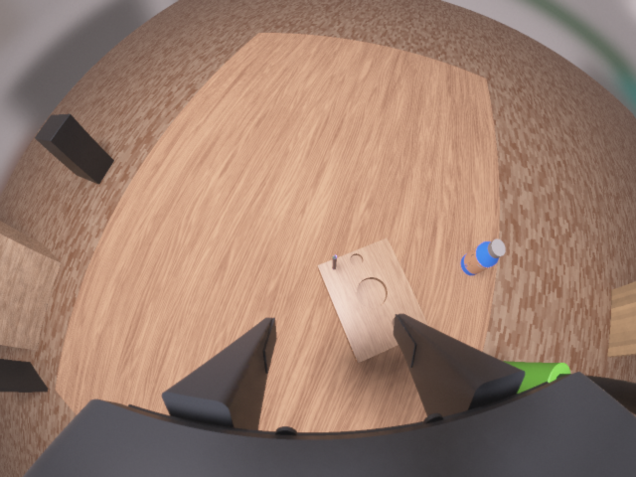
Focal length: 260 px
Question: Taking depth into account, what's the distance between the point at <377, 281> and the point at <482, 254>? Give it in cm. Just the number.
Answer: 19.0

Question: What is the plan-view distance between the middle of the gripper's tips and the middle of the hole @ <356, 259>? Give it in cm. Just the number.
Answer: 12.6

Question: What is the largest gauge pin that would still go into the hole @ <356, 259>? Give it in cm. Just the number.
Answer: 2.2

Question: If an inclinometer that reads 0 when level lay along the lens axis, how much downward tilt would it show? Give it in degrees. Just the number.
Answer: 69

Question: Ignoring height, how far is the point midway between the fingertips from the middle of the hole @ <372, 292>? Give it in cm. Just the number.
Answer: 9.1

